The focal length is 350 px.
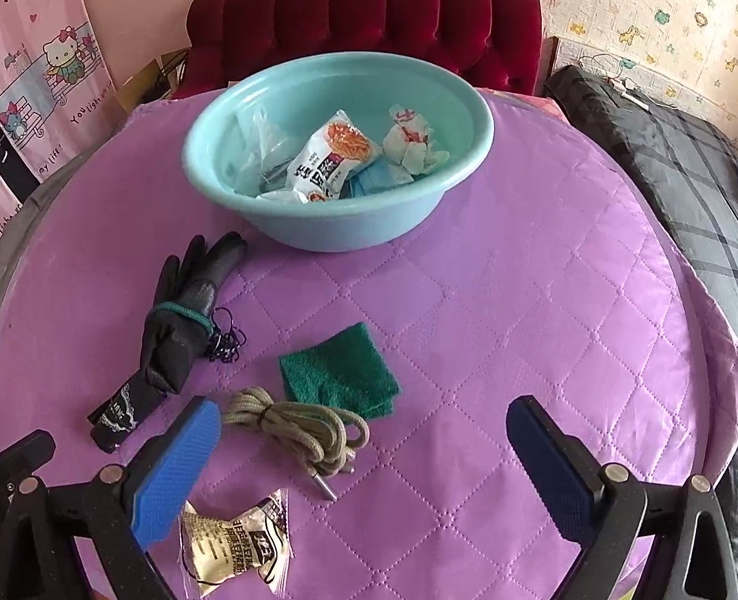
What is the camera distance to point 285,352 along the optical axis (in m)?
0.256

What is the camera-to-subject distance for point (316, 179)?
0.920 ft

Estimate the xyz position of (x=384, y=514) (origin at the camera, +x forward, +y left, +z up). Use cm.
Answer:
(19.5, -1.0, -13.8)

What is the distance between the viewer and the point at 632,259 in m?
0.277

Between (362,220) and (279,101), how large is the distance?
0.214 m

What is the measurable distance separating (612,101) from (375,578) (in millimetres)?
1379

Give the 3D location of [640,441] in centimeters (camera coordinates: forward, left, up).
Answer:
(19.3, -21.2, -11.0)

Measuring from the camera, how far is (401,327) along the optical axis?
26.1 cm

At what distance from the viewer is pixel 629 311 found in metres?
0.249

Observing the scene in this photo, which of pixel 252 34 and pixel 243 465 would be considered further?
pixel 252 34

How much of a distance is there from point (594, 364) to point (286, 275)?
26.5 cm

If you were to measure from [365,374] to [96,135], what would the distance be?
1.641 metres

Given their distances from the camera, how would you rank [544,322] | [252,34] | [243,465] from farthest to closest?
[252,34]
[544,322]
[243,465]

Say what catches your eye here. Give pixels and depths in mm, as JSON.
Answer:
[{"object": "red headboard", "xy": [367, 11], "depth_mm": 831}, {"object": "snack packet", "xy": [333, 156], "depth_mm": 305}, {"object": "crumpled white wrapper", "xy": [412, 142], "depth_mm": 303}]

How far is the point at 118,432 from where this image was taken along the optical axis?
0.202 m

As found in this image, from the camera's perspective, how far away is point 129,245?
12.26 inches

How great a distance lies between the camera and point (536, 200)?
319 millimetres

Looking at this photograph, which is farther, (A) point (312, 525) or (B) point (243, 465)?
(B) point (243, 465)
